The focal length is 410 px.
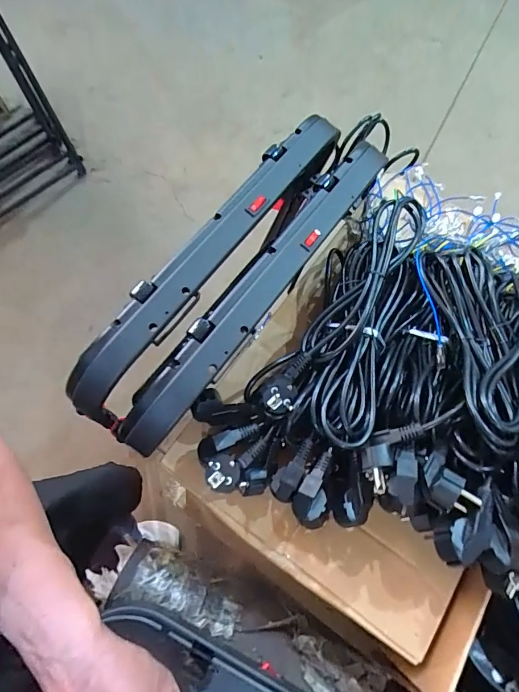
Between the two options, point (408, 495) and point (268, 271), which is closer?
point (408, 495)

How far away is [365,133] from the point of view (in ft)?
2.107

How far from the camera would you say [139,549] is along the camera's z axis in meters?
0.517

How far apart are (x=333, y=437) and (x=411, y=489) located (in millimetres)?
86

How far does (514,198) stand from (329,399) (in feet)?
5.791

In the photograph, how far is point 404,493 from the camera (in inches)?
14.82

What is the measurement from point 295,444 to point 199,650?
230 millimetres

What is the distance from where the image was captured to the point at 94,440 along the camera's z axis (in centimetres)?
161.0

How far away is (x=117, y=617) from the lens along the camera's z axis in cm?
43.1

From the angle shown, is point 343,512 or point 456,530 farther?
point 343,512

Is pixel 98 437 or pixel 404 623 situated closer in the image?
pixel 404 623

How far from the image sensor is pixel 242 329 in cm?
41.8

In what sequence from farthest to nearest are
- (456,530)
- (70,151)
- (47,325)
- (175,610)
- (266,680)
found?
(70,151) → (47,325) → (175,610) → (266,680) → (456,530)

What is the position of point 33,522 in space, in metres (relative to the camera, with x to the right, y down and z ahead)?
(-0.201, 0.158, 0.370)

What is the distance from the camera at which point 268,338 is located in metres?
0.537

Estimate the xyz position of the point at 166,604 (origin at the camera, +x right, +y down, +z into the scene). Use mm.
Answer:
(-106, 295, 474)

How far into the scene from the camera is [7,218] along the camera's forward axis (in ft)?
5.305

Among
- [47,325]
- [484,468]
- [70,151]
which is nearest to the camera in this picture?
[484,468]

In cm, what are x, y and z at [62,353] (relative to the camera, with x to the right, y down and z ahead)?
(-74.4, 2.7, 156.3)

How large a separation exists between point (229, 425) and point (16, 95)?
7.020ft

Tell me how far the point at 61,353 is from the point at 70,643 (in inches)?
54.37

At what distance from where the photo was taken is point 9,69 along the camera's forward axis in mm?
1780

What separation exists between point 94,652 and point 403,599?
29.9 centimetres
